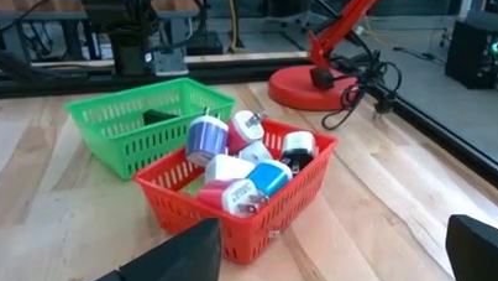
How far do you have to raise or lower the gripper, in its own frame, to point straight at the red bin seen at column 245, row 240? down 9.0 centimetres
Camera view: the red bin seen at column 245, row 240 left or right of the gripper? left
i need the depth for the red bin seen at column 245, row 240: 28.7 centimetres
